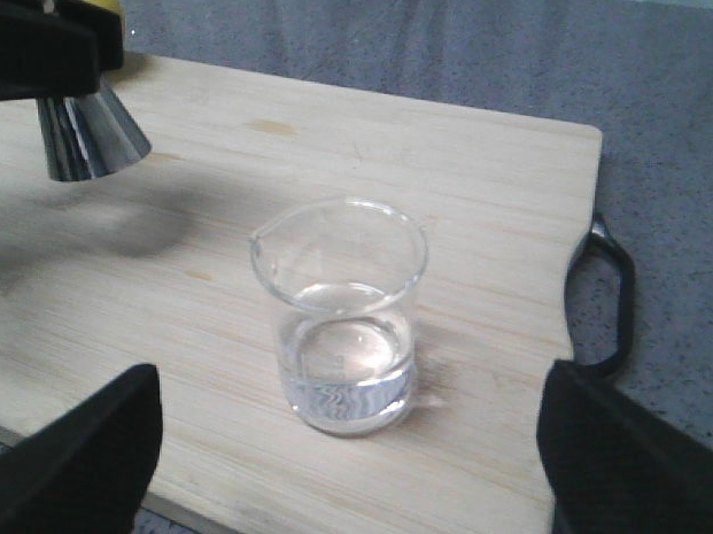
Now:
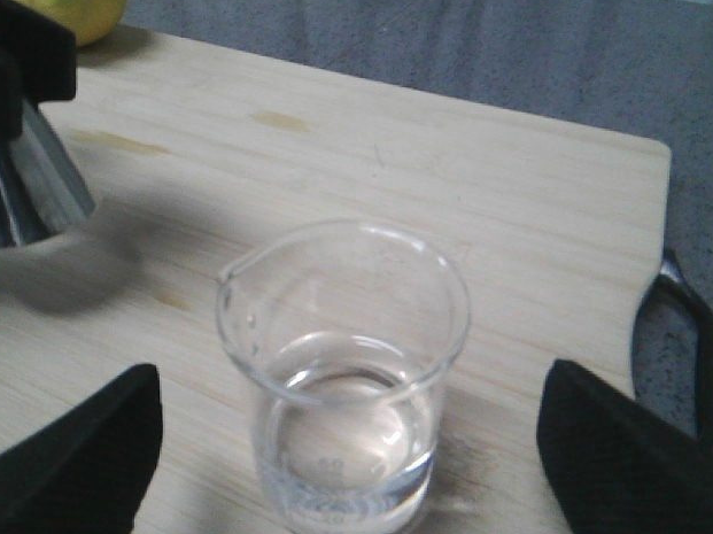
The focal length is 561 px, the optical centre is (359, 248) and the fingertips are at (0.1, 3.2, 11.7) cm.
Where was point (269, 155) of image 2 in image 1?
[264, 156]
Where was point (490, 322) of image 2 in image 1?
[454, 275]
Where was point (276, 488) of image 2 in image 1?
[297, 393]
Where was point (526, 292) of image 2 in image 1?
[481, 251]
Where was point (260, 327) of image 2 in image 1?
[280, 273]
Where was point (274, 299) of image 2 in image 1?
[289, 256]
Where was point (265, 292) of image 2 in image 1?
[282, 251]
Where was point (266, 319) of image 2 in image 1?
[283, 270]
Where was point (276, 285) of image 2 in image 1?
[288, 247]
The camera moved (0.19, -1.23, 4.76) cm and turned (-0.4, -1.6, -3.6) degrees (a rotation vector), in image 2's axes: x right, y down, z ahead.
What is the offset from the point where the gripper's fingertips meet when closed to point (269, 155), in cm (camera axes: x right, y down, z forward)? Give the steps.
In image 1: (264, 156)
Lens distortion: small
Corrected for the turn = (264, 156) rotated by (0.4, 1.6, 3.6) degrees = (286, 147)
Shift in x = 286 - 269 = 17 px
Pixels from centre = 286 - 359 = -73 px
Depth = (focal length × move right - pixels from centre × move ahead) / shift = (561 × 0.19 - (-73) × 4.76) / 17 = (106.59 - (-347.48)) / 17 = 454.07 / 17 = 26.7 cm
Right of the camera = (x - centre x) × depth / focal length = (269 - 359) × 26.7 / 561 = -4.3 cm
Down from the camera = (y - centre y) × depth / focal length = (155 - 248) × 26.7 / 561 = -4.4 cm
From the fingertips = (right, down, depth) - fingertips = (-4.3, -4.4, 26.7) - (0.1, 3.2, 11.7) = (-4.4, -7.6, 15.0) cm
Would the fingertips close on that exact spot? no
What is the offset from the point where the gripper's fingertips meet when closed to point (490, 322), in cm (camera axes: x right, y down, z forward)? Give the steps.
In image 1: (454, 275)
Lens distortion: small
Corrected for the turn = (454, 275) rotated by (0.4, 1.6, 3.6) degrees = (468, 278)
Shift in y = 278 - 322 = -44 px
Pixels from centre = 278 - 248 = 30 px
Depth = (focal length × move down - pixels from centre × move ahead) / shift = (561 × (-1.23) - 30 × 4.76) / (-44) = (-690.03 - 142.8) / (-44) = -832.83 / (-44) = 18.9 cm
Right of the camera = (x - centre x) × depth / focal length = (490 - 359) × 18.9 / 561 = 4.4 cm
Down from the camera = (y - centre y) × depth / focal length = (322 - 248) × 18.9 / 561 = 2.5 cm
From the fingertips = (right, down, depth) - fingertips = (4.4, 2.5, 18.9) - (0.1, 3.2, 11.7) = (4.3, -0.7, 7.2) cm
Would the fingertips close on that exact spot? no
